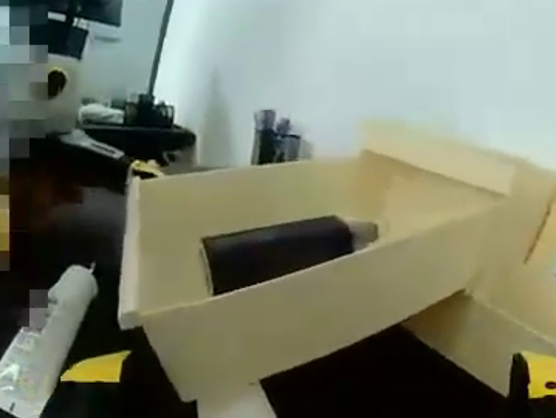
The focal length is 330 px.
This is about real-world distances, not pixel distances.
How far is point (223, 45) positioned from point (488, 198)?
1116 mm

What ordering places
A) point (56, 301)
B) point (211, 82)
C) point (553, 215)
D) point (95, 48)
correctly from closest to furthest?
1. point (56, 301)
2. point (553, 215)
3. point (211, 82)
4. point (95, 48)

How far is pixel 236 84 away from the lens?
95.8cm

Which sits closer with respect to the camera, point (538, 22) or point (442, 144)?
point (442, 144)

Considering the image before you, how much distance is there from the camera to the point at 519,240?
0.661 feet

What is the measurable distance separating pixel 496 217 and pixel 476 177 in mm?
28

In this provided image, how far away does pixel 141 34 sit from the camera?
1960 millimetres

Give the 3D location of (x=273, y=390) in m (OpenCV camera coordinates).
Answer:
(-0.006, 0.098, 0.158)

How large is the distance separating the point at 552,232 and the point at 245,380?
273mm

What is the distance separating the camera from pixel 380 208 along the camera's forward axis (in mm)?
247

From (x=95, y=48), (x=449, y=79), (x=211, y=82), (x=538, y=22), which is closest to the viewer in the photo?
(x=538, y=22)

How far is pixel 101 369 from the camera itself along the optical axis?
0.089 m

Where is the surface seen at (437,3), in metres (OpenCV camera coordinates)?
(0.229, -0.317, 0.381)

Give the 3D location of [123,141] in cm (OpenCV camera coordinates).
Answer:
(-59.7, -25.0, 112.9)

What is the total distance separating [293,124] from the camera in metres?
0.704

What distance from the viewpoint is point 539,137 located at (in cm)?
28.2

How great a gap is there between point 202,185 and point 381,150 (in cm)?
13.6

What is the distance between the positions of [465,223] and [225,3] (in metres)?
1.269

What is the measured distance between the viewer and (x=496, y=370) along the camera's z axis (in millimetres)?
156

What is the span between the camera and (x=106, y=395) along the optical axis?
0.077 m

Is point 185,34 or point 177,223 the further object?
point 185,34

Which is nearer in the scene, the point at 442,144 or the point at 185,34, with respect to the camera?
the point at 442,144

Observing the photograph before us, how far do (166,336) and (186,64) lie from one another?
1.593 m
